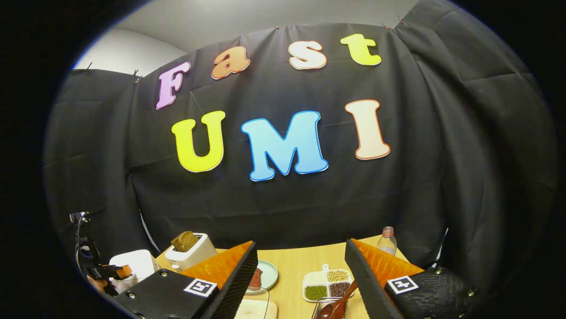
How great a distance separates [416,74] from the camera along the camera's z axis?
2.060 ft

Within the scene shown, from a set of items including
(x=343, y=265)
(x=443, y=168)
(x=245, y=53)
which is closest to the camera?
(x=343, y=265)

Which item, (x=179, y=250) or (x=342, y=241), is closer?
(x=179, y=250)

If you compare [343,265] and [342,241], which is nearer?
[343,265]

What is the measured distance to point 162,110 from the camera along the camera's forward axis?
0.821 meters

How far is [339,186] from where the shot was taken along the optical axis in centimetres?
71.5

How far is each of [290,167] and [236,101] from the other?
441 mm

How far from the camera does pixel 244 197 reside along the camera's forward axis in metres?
0.763

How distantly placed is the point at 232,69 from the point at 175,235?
1100mm

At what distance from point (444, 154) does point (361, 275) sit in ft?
2.711

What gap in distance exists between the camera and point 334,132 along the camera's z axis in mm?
731

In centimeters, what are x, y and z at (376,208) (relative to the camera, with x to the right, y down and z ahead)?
(42.6, 25.2, 68.5)

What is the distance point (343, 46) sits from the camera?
74.6cm

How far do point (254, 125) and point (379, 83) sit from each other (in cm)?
67.1

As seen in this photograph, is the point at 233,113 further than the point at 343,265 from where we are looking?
Yes

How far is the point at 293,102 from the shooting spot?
0.756m

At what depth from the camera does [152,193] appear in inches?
31.90

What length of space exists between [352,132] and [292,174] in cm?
34.1

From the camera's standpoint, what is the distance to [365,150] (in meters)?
0.705

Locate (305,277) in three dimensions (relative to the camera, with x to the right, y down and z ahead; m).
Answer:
(0.063, 0.428, 0.437)

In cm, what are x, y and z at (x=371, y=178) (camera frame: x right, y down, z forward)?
(39.2, 9.0, 69.6)

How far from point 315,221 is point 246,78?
0.849 meters

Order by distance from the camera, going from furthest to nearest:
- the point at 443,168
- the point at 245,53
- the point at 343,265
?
the point at 245,53
the point at 443,168
the point at 343,265
